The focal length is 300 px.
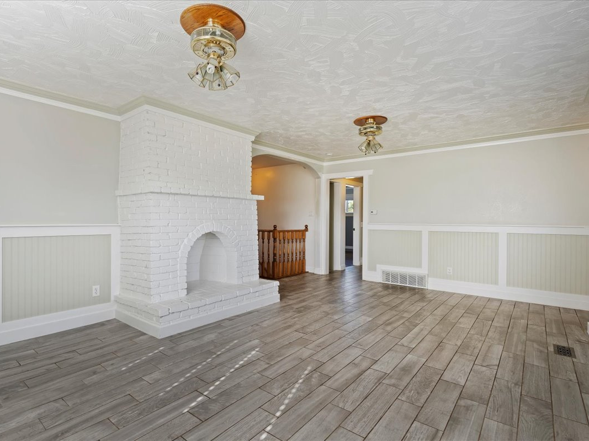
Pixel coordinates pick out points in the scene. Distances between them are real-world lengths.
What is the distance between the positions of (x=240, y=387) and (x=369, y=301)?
9.08ft

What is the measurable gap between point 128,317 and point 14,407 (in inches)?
58.0

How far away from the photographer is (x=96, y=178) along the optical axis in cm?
347

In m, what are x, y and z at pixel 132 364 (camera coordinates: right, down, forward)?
(-1.35, 1.20, 2.50)

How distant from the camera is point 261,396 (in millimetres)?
2089

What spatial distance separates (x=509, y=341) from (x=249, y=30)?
3663mm

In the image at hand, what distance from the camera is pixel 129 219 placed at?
352 centimetres

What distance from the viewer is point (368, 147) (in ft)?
14.0

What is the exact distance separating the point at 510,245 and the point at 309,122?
357cm

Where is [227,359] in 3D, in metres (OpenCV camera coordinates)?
(-0.58, 1.20, 2.60)

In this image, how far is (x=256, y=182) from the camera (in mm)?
8023

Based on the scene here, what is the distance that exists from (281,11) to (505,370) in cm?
314

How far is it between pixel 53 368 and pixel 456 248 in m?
5.46

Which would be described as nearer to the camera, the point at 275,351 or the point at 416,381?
the point at 416,381

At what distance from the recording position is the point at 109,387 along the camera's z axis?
215 cm

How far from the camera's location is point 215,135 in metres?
3.98

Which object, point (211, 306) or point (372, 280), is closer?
point (211, 306)

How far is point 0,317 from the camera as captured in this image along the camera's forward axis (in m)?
2.82

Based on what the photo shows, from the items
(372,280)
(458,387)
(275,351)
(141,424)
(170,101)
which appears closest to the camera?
(141,424)

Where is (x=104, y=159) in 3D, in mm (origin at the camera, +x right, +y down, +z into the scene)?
(-2254, -722, 3523)

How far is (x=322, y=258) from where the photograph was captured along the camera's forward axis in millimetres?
6660

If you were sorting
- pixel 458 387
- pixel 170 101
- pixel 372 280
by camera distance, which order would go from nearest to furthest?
pixel 458 387 < pixel 170 101 < pixel 372 280

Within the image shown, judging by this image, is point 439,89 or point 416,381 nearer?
point 416,381
